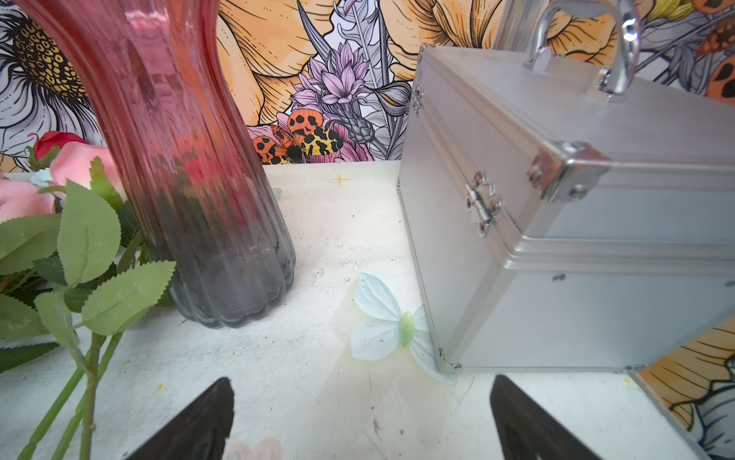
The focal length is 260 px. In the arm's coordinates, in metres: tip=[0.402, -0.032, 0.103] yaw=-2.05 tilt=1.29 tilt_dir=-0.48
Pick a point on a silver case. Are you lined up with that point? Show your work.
Silver case: pixel (595, 278)
Where the gripper would land if lowered vertically: (357, 451)
Gap right in the picture ≈ 0.113 m
Gap up in the picture ≈ 0.045 m
Picture right, in the arm's axes = (cos(yaw), sin(yaw)) = (cos(-2.05), sin(-2.05)) = (-0.461, -0.887)
Picture up, in the arm's axes = (-sin(yaw), cos(yaw)) = (0.887, -0.461)
Move = gap right × picture right + gap up × picture up = 0.113 × (-0.461, -0.887) + 0.045 × (0.887, -0.461) = (-0.012, -0.121) m
Goal = tip + move = (0.402, -0.032) + (-0.012, -0.121) = (0.390, -0.153) m
Distance to move = √((-0.012)² + (-0.121)²) = 0.122 m
Lined up (within 0.02 m)? 0.122 ≥ 0.02, so no
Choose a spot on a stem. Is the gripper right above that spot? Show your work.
Stem: pixel (98, 339)
Where the gripper would land if lowered vertically: (357, 451)
Gap right in the picture ≈ -0.174 m
Gap up in the picture ≈ 0.046 m
Picture right, in the arm's axes = (cos(yaw), sin(yaw)) = (cos(-2.05), sin(-2.05)) = (-0.461, -0.887)
Picture up, in the arm's axes = (-sin(yaw), cos(yaw)) = (0.887, -0.461)
Move = gap right × picture right + gap up × picture up = -0.174 × (-0.461, -0.887) + 0.046 × (0.887, -0.461) = (0.121, 0.133) m
Goal = tip + move = (0.402, -0.032) + (0.121, 0.133) = (0.523, 0.101) m
Distance to move = √(0.121² + 0.133²) = 0.180 m
Lined up (within 0.02 m)? 0.180 ≥ 0.02, so no
